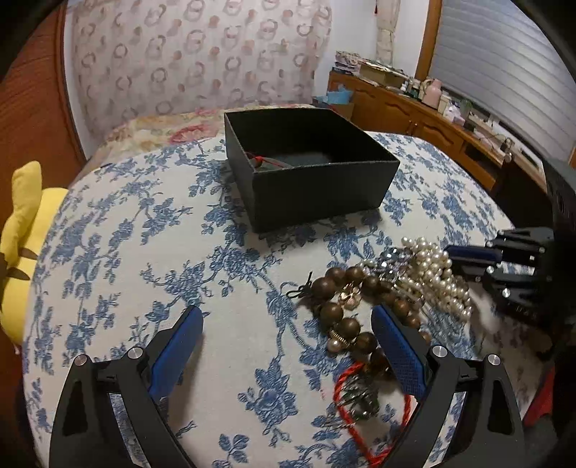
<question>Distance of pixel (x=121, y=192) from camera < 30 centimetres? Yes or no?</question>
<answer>Yes</answer>
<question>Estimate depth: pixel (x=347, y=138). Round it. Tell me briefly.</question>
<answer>Approximately 22 centimetres.</answer>
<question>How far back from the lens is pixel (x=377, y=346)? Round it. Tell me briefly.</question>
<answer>11 centimetres.</answer>
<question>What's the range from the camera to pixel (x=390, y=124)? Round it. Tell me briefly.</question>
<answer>Roughly 134 centimetres from the viewpoint.</answer>
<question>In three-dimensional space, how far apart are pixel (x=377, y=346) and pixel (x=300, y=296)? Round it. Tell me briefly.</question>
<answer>Roughly 6 centimetres in a straight line.</answer>
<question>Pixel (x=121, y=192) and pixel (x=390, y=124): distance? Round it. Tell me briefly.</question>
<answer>Roughly 171 centimetres in a straight line.</answer>
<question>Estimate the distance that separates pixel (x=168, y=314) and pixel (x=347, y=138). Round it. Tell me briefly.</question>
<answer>roughly 23 centimetres</answer>
